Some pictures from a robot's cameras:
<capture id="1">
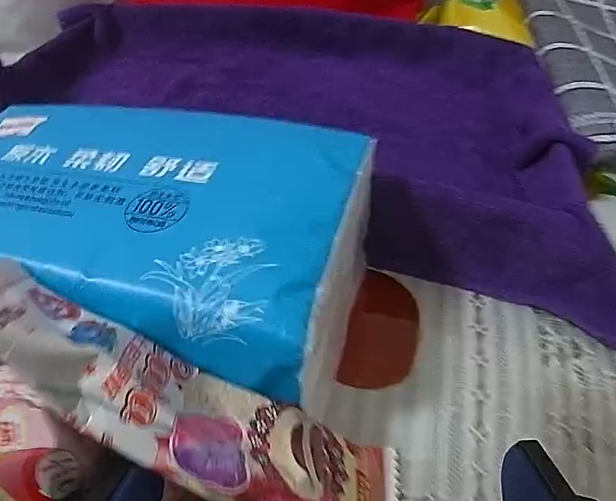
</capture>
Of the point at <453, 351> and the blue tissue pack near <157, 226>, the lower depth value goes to the blue tissue pack near <157, 226>.
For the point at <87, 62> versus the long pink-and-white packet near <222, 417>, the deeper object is the point at <87, 62>.
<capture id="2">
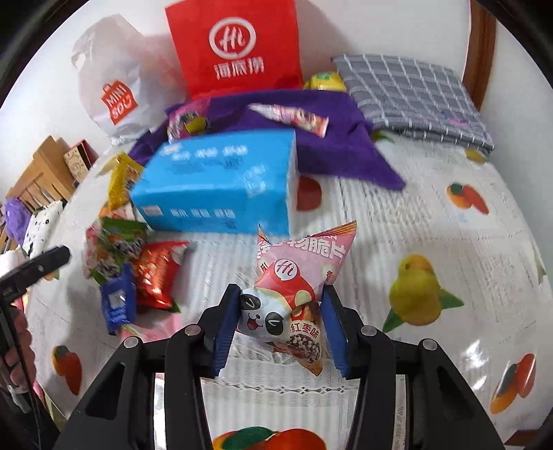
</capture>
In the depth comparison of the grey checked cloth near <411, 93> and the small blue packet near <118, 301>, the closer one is the small blue packet.
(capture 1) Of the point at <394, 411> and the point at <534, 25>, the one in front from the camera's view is the point at <394, 411>.
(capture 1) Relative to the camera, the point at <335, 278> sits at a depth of 5.0 inches.
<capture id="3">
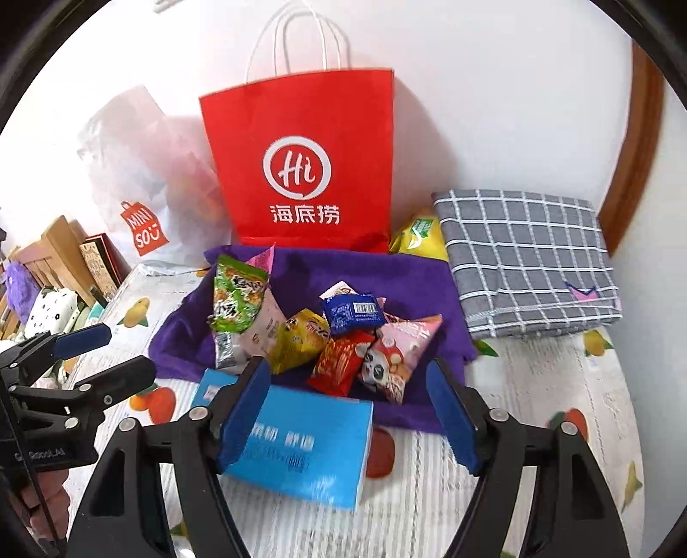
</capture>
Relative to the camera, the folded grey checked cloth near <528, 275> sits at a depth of 12.3 inches.
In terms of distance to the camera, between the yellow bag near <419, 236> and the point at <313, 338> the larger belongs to the yellow bag near <419, 236>.
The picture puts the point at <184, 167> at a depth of 11.7 inches.
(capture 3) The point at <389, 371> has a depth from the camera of 9.2 inches.
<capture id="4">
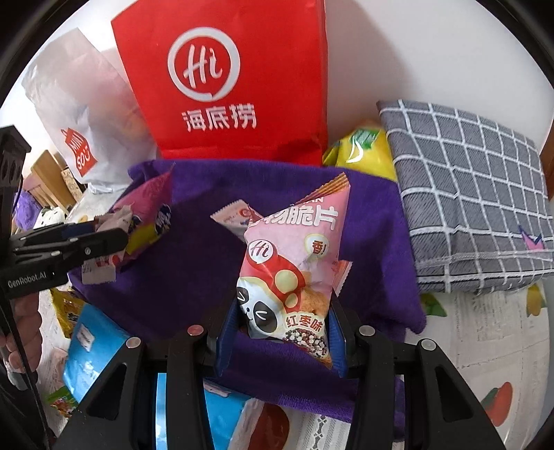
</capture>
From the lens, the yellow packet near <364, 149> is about 8.3 inches away.
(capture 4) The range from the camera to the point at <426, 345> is 2.4 inches.
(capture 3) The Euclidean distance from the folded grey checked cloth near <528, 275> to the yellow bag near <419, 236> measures 6.7 inches.
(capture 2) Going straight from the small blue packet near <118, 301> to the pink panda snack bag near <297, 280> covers 5.7 inches.
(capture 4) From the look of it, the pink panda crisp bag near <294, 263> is 3.6 inches from the camera.
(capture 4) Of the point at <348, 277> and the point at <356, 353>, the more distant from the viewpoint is the point at <348, 277>.
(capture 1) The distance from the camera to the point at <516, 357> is 6.5 inches.
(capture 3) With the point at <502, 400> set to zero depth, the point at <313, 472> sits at -3.2 inches.
